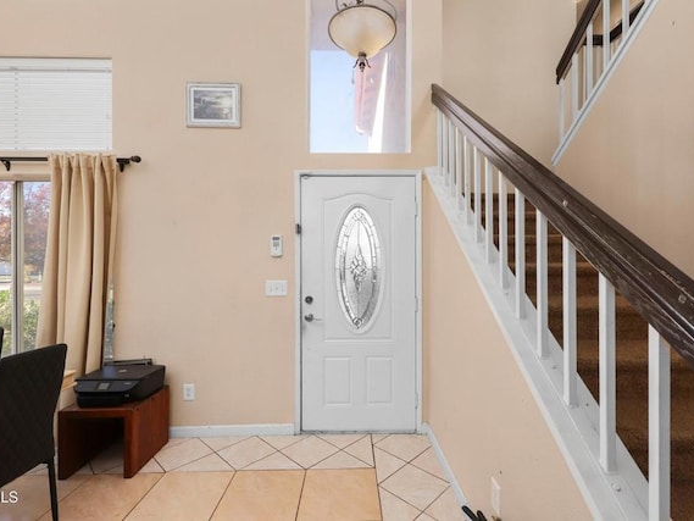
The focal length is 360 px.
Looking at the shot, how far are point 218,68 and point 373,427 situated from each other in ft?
9.81

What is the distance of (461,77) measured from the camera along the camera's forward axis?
11.6 feet

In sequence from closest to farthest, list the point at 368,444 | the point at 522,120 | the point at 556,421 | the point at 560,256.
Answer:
the point at 556,421
the point at 560,256
the point at 368,444
the point at 522,120

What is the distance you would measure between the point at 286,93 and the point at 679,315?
9.03ft

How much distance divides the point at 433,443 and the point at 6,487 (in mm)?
2684

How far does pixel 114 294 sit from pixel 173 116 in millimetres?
1421

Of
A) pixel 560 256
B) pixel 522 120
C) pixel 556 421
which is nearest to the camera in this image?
pixel 556 421

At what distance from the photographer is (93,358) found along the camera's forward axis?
261 centimetres

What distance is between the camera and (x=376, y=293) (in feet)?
9.19

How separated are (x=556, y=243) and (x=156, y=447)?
3040mm

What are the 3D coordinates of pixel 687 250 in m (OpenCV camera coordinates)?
(2.02, -0.06, 2.10)

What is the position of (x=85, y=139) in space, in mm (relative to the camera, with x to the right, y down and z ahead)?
(-2018, -934, 2865)

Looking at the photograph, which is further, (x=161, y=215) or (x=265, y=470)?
(x=161, y=215)

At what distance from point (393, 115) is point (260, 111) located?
54.1 inches

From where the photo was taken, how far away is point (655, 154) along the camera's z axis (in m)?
2.20

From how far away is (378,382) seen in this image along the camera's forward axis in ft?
9.11

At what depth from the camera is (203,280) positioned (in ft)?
9.22

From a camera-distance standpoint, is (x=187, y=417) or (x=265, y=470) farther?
(x=187, y=417)

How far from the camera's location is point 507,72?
351 cm

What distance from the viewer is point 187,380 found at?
110 inches

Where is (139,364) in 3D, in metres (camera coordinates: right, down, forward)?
(-1.52, 0.76, 2.70)

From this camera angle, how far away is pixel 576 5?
3.52 m

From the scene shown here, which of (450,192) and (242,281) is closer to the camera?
(450,192)
